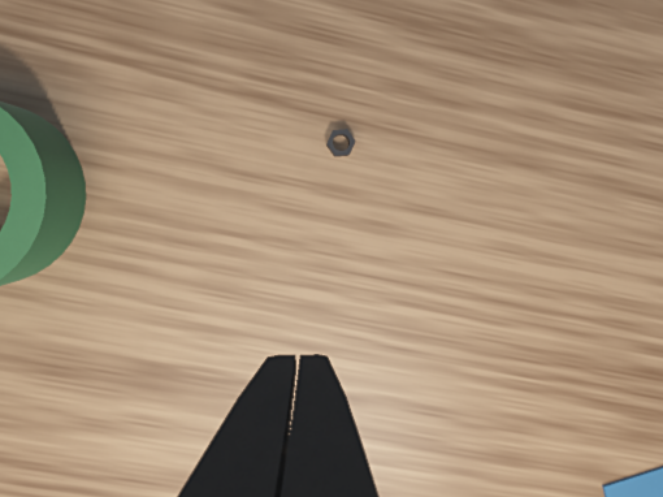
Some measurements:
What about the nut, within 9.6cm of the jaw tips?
nope
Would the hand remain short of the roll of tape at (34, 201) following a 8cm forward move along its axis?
yep
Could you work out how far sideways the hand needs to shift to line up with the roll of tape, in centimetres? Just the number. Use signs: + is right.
-15
